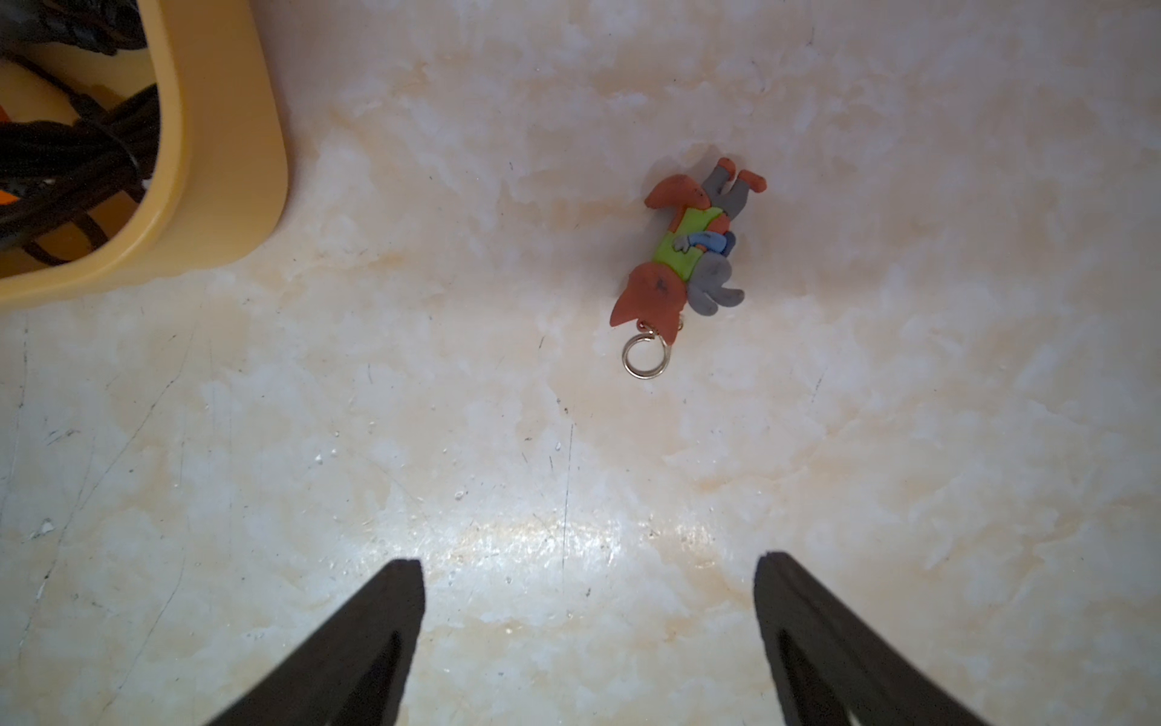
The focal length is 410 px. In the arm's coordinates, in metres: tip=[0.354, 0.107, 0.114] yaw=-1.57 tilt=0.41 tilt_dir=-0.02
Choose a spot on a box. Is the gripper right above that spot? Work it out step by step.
Box: pixel (219, 158)
Going straight down, the gripper lands at: (583, 454)
Error right in the image ~ -0.123 m
Error up in the image ~ 0.109 m
Image right, in the arm's axes = (cos(yaw), sin(yaw)) = (cos(-1.57), sin(-1.57)) = (0.001, -1.000)
Image up, in the arm's axes = (-sin(yaw), cos(yaw)) = (1.000, 0.001)
Move = error right * image right + error up * image up = -0.123 * (0.001, -1.000) + 0.109 * (1.000, 0.001) = (0.109, 0.123) m
Goal = tip + move = (0.354, 0.107) + (0.109, 0.123) = (0.463, 0.230) m
Length of the move = sqrt(0.109**2 + 0.123**2) = 0.164 m
Lined up (within 0.02 m)? 0.164 >= 0.02, so no
